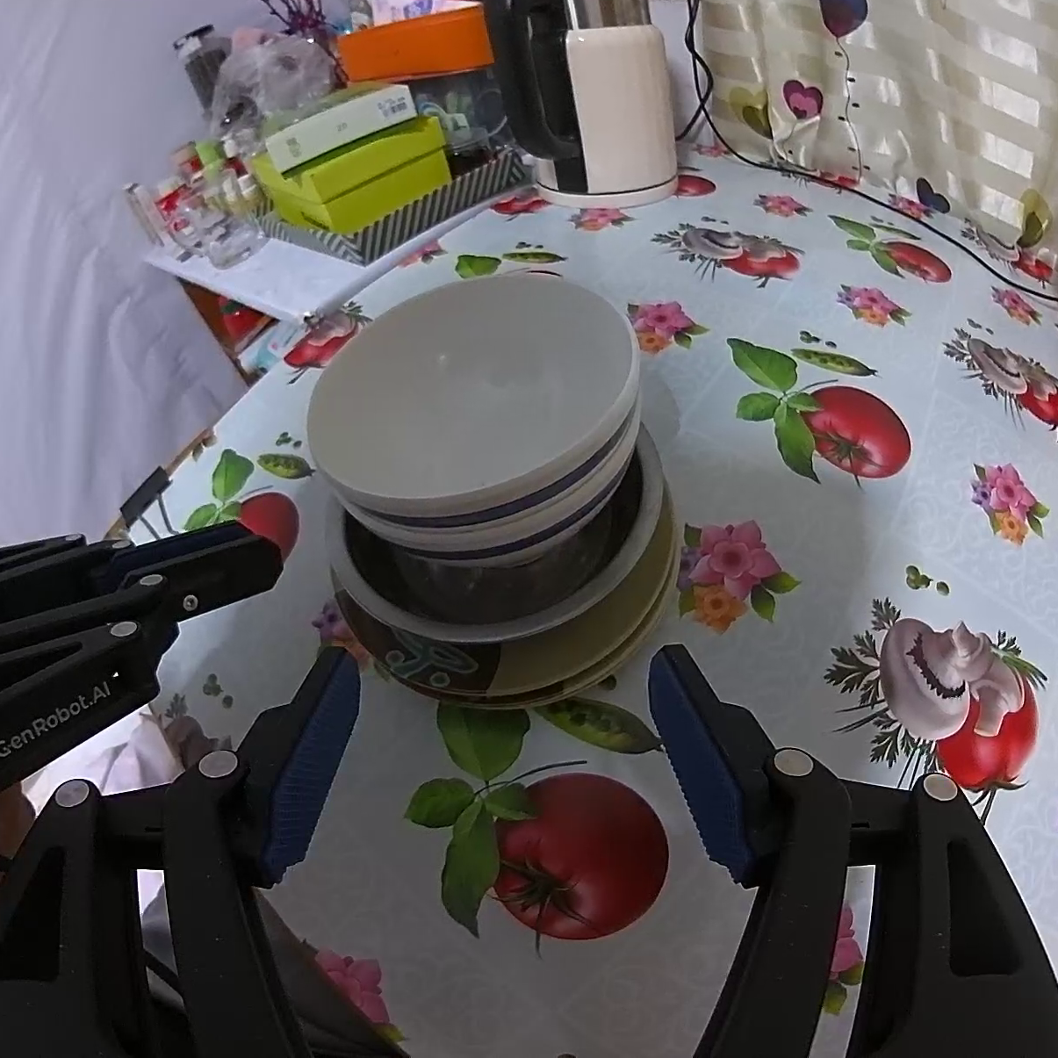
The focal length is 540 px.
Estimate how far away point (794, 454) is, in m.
0.248
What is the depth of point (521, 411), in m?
0.156
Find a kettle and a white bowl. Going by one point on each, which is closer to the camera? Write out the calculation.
Kettle: pixel (591, 116), depth: about 36.6 cm
White bowl: pixel (479, 390), depth: about 16.9 cm
Depths: 16.9 < 36.6
Closer: white bowl
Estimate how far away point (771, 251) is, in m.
0.355
